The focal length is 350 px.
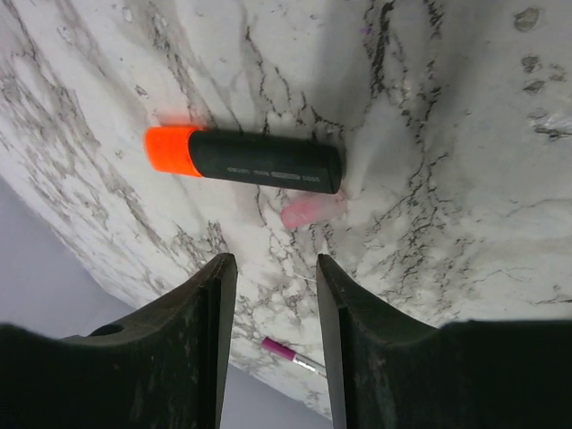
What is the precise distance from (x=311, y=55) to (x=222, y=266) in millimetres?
80

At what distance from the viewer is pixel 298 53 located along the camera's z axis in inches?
4.94

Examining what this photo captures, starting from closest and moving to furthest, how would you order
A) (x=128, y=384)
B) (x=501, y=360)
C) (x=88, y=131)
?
1. (x=501, y=360)
2. (x=128, y=384)
3. (x=88, y=131)

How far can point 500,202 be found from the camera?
0.433ft

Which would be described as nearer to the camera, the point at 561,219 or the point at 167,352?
the point at 167,352

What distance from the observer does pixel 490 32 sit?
0.307 feet

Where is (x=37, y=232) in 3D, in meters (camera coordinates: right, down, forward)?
(-0.394, 0.029, 0.557)

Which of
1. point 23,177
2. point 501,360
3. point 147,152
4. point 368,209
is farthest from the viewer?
point 23,177

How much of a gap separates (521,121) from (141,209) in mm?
284

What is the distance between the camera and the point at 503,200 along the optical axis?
131 millimetres

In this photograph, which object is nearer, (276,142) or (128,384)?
(128,384)

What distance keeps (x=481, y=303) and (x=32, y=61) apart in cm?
29.2

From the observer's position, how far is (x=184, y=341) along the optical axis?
0.254 feet

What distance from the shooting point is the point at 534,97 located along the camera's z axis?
0.329 feet

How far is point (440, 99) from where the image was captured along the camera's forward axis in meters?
0.114

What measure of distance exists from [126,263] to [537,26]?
1.635 feet

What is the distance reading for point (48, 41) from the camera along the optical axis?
0.189 metres

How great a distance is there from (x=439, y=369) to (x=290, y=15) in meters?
0.116

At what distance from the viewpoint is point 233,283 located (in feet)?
0.465

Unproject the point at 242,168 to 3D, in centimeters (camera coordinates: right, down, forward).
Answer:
(-2.0, -2.2, 16.6)

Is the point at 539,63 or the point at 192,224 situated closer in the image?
the point at 539,63

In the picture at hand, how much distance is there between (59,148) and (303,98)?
248 millimetres

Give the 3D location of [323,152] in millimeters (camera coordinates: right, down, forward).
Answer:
(16, -26, 146)
